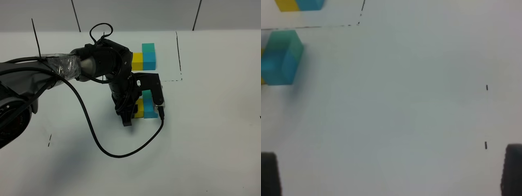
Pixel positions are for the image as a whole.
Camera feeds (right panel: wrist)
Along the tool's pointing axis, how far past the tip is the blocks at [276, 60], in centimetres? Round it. 35 cm
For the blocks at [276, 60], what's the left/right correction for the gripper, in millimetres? 143 mm left
